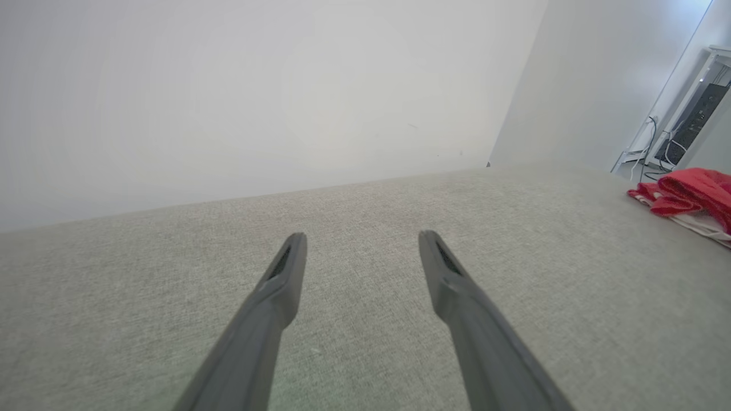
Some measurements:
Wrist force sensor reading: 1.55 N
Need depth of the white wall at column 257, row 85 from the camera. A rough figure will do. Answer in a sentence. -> The range from the camera to the white wall at column 257, row 85 is 37 cm.
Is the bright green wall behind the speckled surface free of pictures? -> The wall behind the surface is white rather than green, and no pictures are visible on it.
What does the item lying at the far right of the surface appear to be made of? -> It appears to be made of soft fabric.
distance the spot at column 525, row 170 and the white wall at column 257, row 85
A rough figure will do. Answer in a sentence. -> The direct distance between the spot at column 525, row 170 and the white wall at column 257, row 85 works out to 39 cm.
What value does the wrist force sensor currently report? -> The wrist force sensor reports 1.55 N.
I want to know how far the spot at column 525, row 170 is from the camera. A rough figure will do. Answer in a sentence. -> The spot at column 525, row 170 appears at a camera distance of 41 cm.
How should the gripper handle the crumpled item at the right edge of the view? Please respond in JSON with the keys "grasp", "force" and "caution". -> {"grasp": "pinch a raised fold from above", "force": "gentle but firm enough to prevent slipping", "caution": "lift slowly and keep clear of the nearby cables"}
